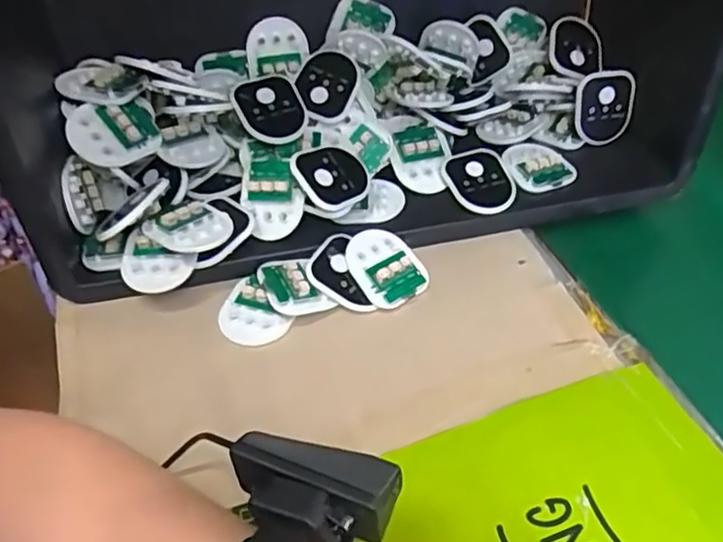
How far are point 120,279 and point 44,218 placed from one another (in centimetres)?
6.0

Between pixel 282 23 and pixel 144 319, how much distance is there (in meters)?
0.255

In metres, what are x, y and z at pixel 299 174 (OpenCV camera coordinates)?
(-0.043, -0.068, 0.449)

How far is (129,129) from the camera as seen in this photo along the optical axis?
17.67 inches

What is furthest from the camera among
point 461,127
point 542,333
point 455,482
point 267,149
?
point 461,127

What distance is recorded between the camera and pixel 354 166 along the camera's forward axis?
18.92 inches

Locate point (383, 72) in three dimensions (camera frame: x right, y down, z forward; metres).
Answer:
(0.019, -0.169, 0.545)

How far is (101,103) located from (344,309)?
0.218 metres

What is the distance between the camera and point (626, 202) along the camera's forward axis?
0.500 metres

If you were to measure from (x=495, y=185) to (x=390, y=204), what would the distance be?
8.3 cm

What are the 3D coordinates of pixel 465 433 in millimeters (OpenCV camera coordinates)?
(59, 93, 363)

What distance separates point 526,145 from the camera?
1.753ft

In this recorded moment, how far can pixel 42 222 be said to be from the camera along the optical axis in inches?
16.48

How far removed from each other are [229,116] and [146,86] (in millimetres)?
64

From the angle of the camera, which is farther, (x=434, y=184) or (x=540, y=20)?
(x=540, y=20)

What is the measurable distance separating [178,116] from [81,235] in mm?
109

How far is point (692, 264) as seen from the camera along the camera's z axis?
58.1 cm

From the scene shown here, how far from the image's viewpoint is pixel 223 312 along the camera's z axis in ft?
1.412

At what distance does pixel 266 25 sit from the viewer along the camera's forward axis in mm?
510

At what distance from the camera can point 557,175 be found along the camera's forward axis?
0.496 meters

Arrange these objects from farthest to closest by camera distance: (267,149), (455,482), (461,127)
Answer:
(461,127) > (267,149) > (455,482)

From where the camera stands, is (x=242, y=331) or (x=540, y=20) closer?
(x=242, y=331)
